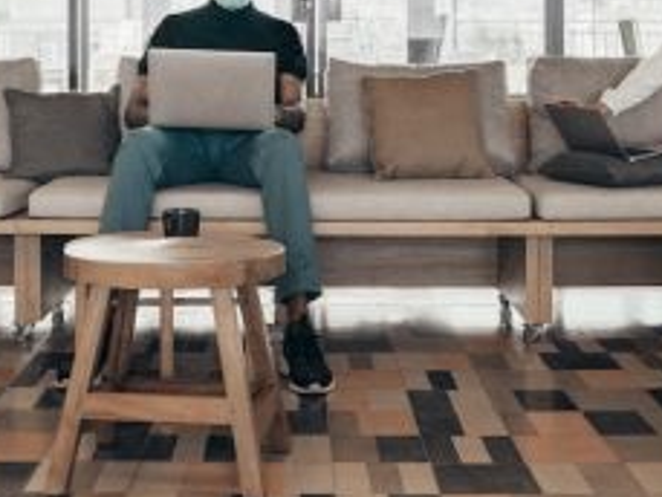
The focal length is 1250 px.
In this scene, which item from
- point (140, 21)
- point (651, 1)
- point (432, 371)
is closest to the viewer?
point (432, 371)

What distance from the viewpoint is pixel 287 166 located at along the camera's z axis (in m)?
3.75

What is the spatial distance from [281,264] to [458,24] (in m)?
4.47

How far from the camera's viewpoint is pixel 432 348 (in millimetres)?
4036

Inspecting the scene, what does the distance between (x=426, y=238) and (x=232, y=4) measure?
103 centimetres

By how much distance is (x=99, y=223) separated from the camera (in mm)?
3859

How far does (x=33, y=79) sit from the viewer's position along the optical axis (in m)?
4.63

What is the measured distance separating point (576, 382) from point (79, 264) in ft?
5.42

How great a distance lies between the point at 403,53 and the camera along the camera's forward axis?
21.8 ft

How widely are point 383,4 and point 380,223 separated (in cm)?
288

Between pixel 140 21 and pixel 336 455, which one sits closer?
pixel 336 455

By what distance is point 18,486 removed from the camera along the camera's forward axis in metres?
2.60

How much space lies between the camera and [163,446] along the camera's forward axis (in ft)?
9.55

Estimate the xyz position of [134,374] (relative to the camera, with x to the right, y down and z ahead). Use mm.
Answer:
(-545, 347, 3456)

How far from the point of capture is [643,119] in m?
4.57

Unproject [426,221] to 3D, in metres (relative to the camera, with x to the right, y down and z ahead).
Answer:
(0.30, -0.09, 4.01)

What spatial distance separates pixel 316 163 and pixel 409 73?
47 centimetres

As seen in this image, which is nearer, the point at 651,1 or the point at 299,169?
the point at 299,169

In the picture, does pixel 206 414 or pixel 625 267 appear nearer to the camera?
pixel 206 414

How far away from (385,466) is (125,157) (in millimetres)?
1417

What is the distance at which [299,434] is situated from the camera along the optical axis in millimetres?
3052

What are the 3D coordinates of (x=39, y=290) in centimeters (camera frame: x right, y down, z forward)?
(-94, 14, 399)

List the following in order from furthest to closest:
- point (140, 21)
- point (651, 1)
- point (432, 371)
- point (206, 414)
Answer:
1. point (651, 1)
2. point (140, 21)
3. point (432, 371)
4. point (206, 414)
